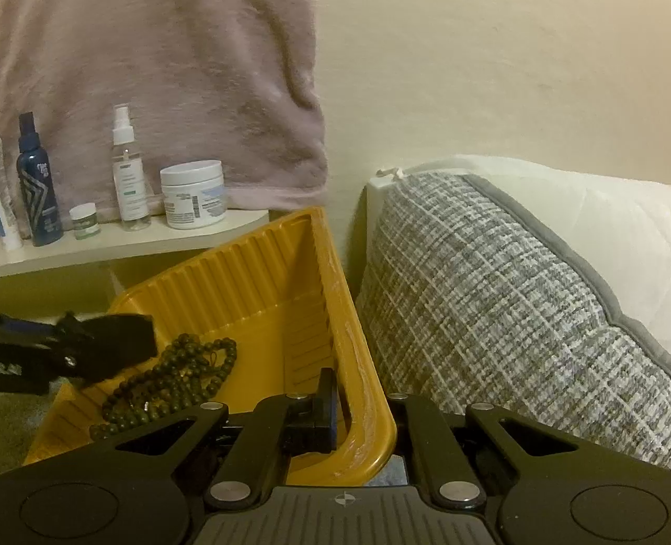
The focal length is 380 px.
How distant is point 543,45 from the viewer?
1.369 feet

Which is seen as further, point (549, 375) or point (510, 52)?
point (510, 52)

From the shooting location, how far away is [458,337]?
211 millimetres

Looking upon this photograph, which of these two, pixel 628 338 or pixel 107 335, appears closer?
pixel 628 338

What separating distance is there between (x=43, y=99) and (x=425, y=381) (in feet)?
1.549

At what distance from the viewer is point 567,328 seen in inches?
6.79

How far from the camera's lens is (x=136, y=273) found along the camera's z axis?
1.176 feet

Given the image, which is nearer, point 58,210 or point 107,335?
point 107,335

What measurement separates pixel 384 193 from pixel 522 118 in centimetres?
24.5

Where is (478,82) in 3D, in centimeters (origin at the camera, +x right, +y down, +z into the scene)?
(18.2, -24.4, 43.5)

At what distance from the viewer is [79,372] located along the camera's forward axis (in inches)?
6.70

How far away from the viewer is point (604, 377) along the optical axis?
0.472 ft

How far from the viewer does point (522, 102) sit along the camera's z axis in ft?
1.479

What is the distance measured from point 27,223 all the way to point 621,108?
0.851m

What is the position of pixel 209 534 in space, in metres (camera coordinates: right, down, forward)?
(-0.018, 0.037, 0.044)

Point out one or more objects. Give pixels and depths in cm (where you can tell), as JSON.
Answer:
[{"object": "dark bead necklace", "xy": [173, 384]}, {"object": "grey woven pillow", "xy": [502, 321], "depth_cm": 19.5}]

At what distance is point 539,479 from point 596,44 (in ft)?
2.111

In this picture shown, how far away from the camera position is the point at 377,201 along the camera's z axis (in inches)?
16.88
